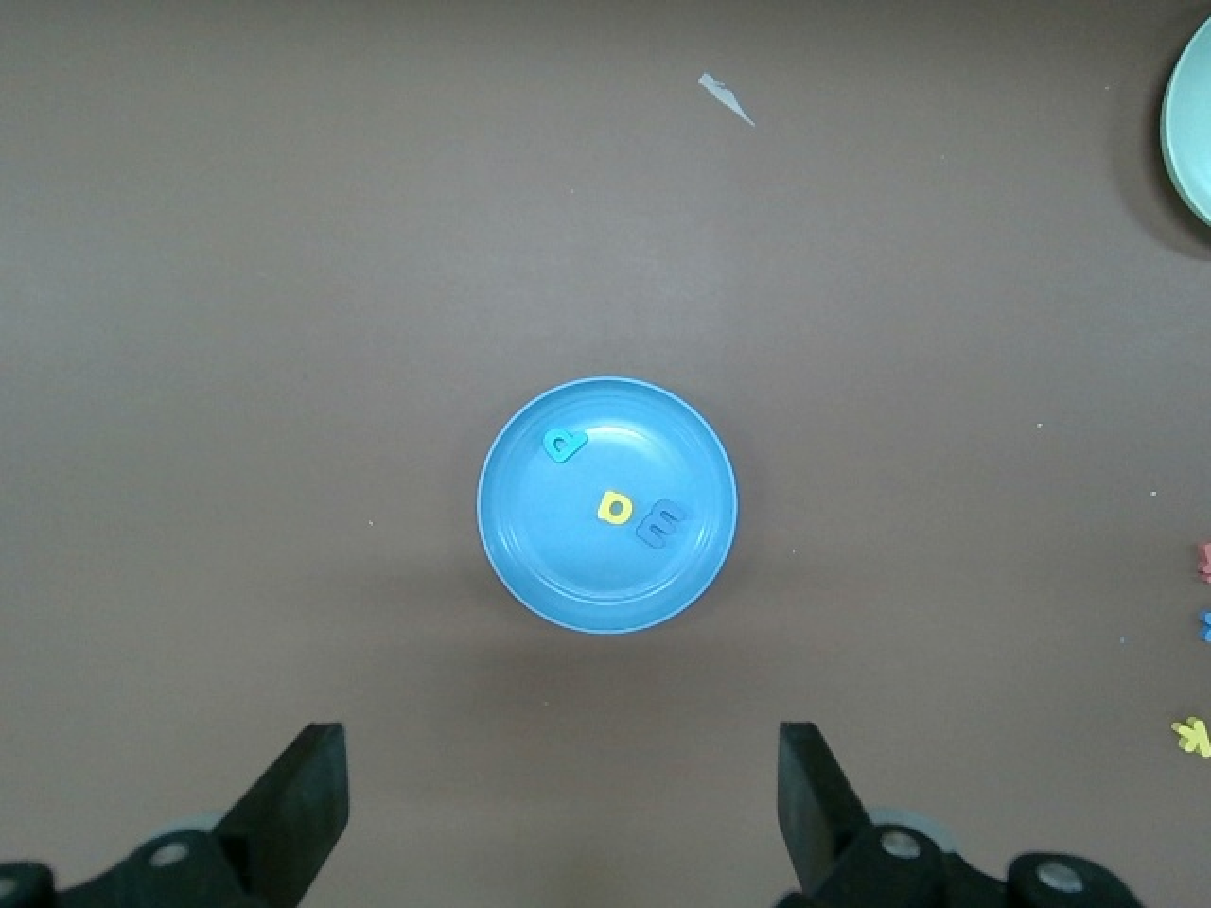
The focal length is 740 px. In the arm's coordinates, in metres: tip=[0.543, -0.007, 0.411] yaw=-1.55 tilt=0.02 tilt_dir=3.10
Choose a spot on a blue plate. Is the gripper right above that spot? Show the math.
Blue plate: pixel (608, 481)
Going straight down, the gripper lands at: (599, 483)
Error right in the picture ≈ 0.006 m
Error up in the picture ≈ 0.002 m
Picture right, in the arm's axes = (cos(yaw), sin(yaw)) = (cos(-1.55), sin(-1.55)) = (0.021, -1.000)
Picture up, in the arm's axes = (-sin(yaw), cos(yaw)) = (1.000, 0.021)
Move = error right × picture right + error up × picture up = 0.006 × (0.021, -1.000) + 0.002 × (1.000, 0.021) = (0.002, -0.006) m
New position = tip + move = (0.543, -0.007) + (0.002, -0.006) = (0.545, -0.013) m
Length of the move = √(0.002² + (-0.006)²) = 0.006 m
Lined up (within 0.02 m)? 0.006 < 0.02, so yes
